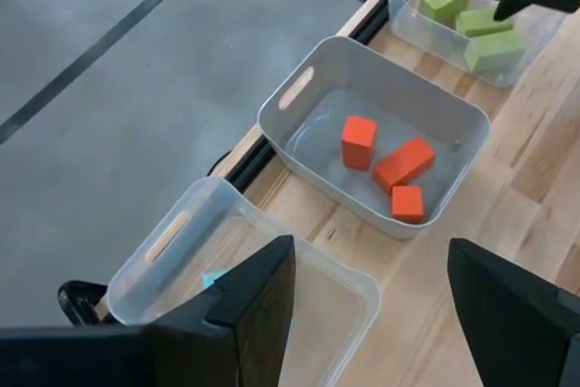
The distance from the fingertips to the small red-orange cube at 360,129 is 27.9 cm.
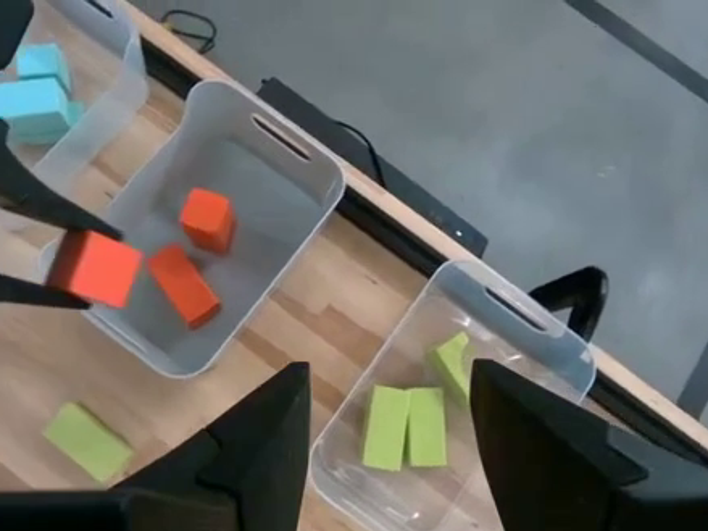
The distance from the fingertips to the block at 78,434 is 37.9 cm.
